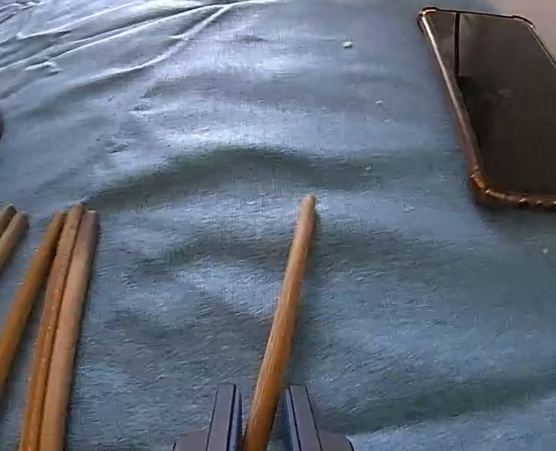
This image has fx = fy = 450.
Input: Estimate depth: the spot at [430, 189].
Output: 0.172m
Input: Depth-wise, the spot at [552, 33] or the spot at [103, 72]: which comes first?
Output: The spot at [103, 72]
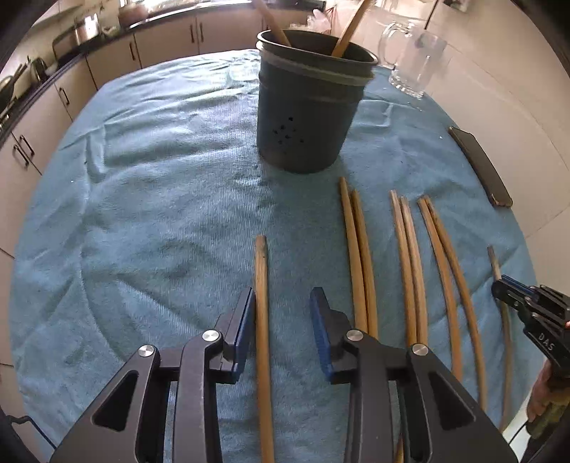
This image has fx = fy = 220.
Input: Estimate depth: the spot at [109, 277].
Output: 0.120m
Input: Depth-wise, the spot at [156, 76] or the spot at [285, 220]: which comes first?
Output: The spot at [285, 220]
